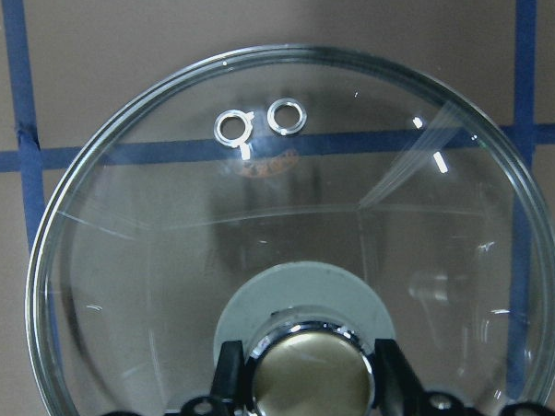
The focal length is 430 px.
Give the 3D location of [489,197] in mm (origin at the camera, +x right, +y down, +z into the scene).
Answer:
(101, -5, 203)

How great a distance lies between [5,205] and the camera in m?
0.204

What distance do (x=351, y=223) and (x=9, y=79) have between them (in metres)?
0.174

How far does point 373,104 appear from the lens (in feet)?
0.653

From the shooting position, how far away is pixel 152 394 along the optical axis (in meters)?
0.218

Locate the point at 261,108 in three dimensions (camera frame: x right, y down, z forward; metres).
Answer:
(-0.008, -0.047, 0.199)

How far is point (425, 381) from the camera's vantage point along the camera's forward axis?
225 millimetres

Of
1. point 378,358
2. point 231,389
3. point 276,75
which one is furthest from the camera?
point 276,75

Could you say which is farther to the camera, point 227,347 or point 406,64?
point 406,64

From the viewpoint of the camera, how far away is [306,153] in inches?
8.04

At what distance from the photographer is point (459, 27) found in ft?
0.659

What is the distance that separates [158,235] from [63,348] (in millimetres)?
75

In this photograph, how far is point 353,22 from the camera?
0.653ft

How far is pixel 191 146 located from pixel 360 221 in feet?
0.291

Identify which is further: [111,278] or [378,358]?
[111,278]

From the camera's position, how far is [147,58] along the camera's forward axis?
19.8 cm

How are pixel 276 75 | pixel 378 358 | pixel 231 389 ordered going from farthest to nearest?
pixel 276 75 → pixel 378 358 → pixel 231 389

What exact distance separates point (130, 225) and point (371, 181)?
0.385ft

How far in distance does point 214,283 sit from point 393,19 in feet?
0.497

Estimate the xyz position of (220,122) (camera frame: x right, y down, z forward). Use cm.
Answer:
(-2.6, -4.0, 19.8)

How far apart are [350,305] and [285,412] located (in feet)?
0.141

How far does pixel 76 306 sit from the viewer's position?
20.8 centimetres

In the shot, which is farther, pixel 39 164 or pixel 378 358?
pixel 39 164
